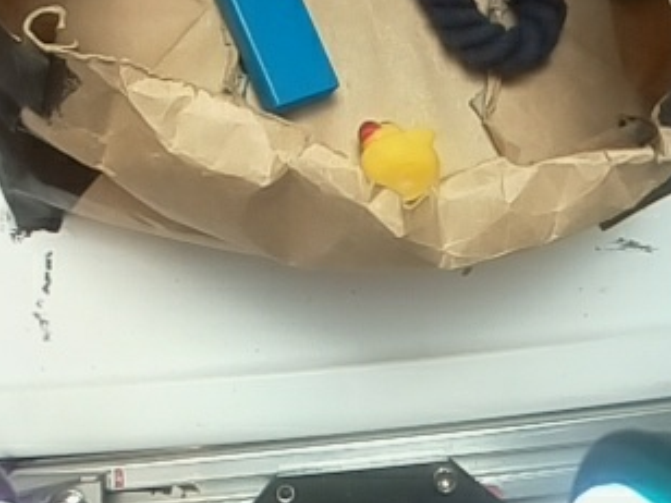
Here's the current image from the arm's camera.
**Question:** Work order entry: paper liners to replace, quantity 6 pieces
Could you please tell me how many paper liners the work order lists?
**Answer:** 6 pieces

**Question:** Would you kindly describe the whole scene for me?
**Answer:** Crumpled brown paper with a raised edge lies on a white surface, holding a few objects including a small yellow toy and a blue block. A dark, twisted rope-like item sits near the top. Along the bottom there is a metal rail with a black bracket and a bright light in the corner.

**Question:** Camera distance of the surface at (262,62)?
**Answer:** Close to 28.5 cm.

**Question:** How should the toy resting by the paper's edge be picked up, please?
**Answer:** Gently, with a light grip

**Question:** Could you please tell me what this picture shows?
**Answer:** It shows a yellow toy duck, a blue block and a dark rope-like item on crumpled brown paper over a white surface.

**Question:** Straight-line distance, the point seen at (332,323) to the blue block seen at (271,31)?
**Answer:** It comes to 12.1 cm.

